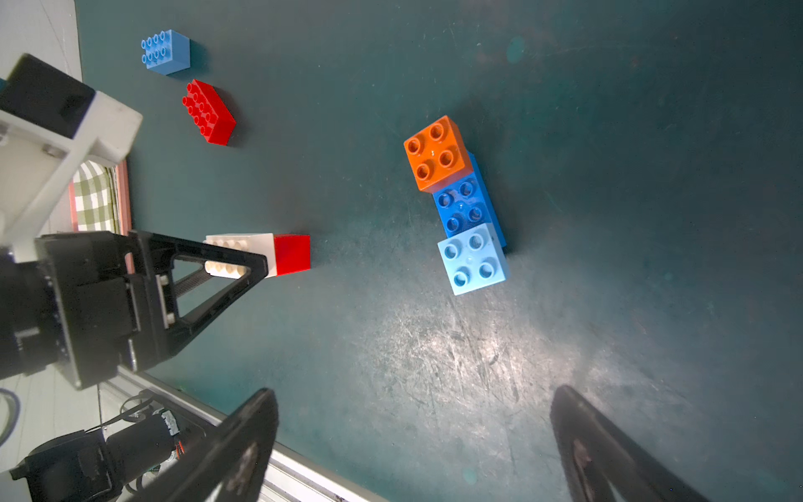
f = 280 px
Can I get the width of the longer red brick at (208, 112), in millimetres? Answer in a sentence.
The real-world width of the longer red brick at (208, 112) is close to 39mm.
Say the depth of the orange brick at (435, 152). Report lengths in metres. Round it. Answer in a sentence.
The camera sees the orange brick at (435, 152) at a depth of 0.17m.
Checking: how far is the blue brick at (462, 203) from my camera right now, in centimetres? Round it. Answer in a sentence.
In camera coordinates, the blue brick at (462, 203) has a depth of 18cm.
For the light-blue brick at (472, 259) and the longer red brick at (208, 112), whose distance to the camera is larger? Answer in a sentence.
Given the light-blue brick at (472, 259) and the longer red brick at (208, 112), the farther one from the lens is the longer red brick.
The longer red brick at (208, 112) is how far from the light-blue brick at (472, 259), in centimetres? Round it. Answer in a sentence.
distance from the light-blue brick at (472, 259) to the longer red brick at (208, 112) is roughly 33cm
